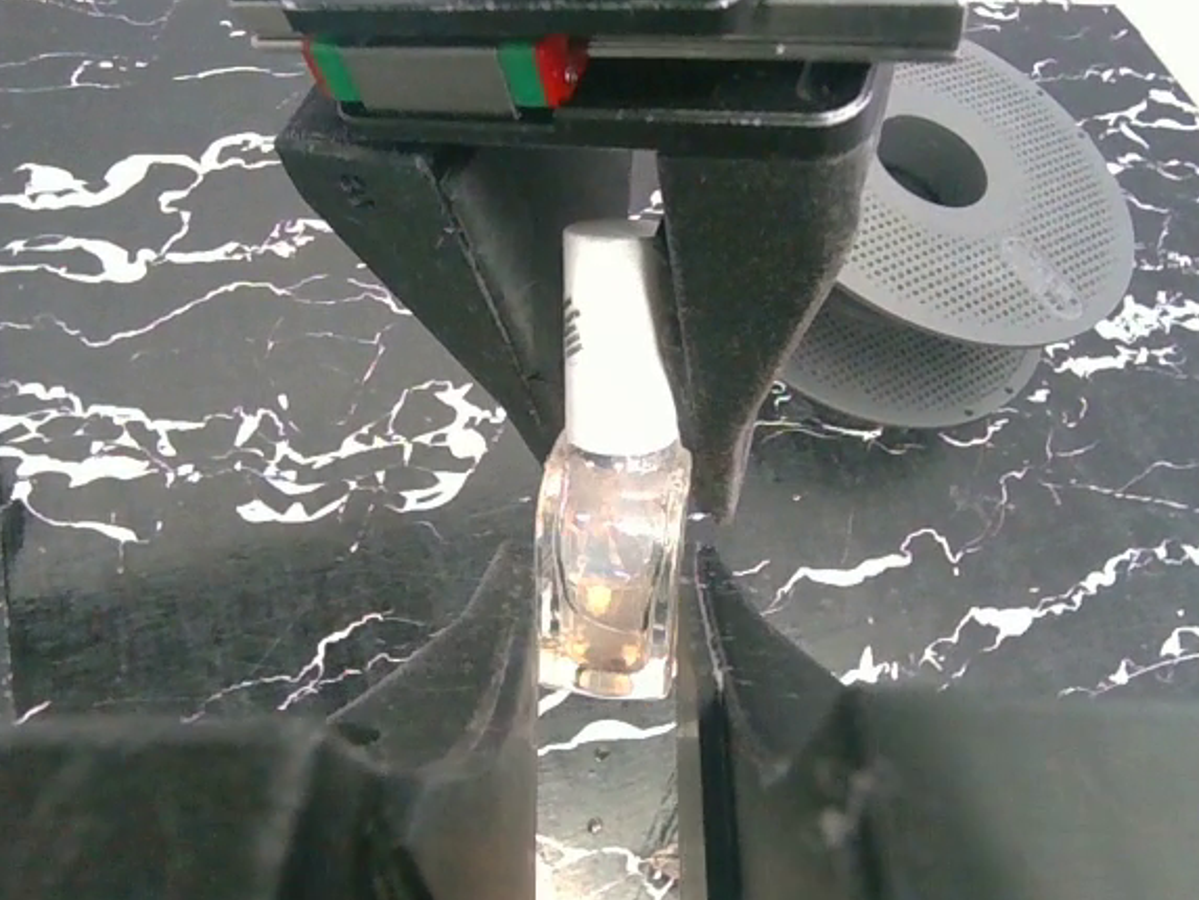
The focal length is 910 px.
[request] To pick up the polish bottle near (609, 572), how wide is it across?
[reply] 2.1 cm.
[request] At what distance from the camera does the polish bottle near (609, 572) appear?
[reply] 12.6 cm.
